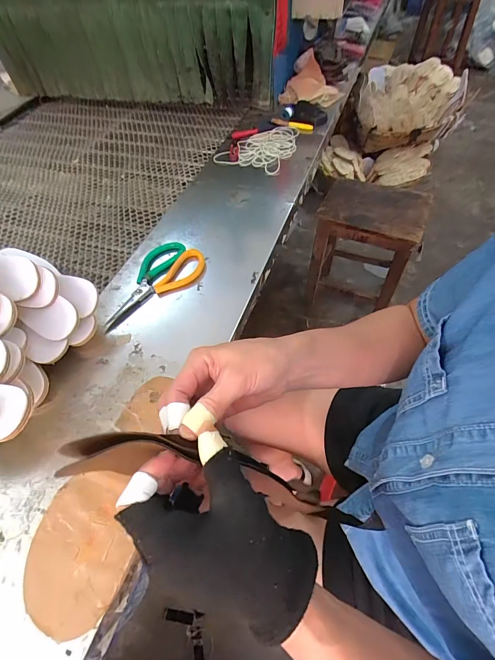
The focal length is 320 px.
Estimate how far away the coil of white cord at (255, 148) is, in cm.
75.8
